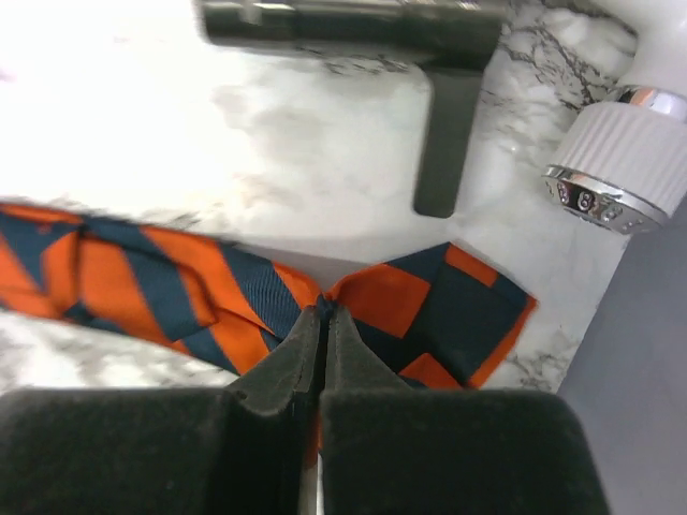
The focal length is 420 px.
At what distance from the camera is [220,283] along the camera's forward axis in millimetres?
177

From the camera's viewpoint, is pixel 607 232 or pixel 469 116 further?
pixel 607 232

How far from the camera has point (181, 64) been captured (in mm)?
150

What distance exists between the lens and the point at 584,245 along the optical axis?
6.40 inches

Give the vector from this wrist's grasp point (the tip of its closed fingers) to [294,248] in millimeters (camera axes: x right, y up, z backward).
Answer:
(-15, 24, -26)

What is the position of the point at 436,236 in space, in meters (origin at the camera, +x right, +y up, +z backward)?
(0.036, 0.009, -0.167)

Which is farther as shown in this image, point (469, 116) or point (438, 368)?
point (438, 368)

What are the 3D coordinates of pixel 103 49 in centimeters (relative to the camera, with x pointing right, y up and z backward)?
(-8.8, 7.6, -15.0)

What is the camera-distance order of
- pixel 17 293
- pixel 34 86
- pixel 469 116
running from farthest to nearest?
1. pixel 17 293
2. pixel 34 86
3. pixel 469 116

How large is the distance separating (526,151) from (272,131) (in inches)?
3.66

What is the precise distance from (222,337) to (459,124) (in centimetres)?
13.0

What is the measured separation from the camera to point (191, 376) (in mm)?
210

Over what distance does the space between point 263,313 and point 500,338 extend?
9.9cm

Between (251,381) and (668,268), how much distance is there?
0.523ft

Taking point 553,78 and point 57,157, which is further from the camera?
point 57,157

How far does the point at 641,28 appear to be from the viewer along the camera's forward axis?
0.397ft

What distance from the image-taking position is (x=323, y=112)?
0.498 feet

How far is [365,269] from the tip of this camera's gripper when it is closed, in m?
0.026

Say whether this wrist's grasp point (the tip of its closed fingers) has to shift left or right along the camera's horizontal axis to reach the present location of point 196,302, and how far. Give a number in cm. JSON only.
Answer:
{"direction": "left", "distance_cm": 5.8}

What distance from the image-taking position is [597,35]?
13.4 cm

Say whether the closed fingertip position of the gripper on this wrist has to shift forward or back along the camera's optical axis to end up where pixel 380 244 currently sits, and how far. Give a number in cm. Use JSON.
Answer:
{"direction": "forward", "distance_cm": 2.2}

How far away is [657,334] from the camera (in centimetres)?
16.2

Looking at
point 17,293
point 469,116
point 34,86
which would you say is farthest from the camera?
point 17,293

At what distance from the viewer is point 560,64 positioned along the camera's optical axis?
0.453 feet

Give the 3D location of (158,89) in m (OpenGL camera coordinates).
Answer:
(-0.069, 0.063, -0.154)

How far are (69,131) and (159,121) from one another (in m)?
0.038

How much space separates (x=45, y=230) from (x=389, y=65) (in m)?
0.154
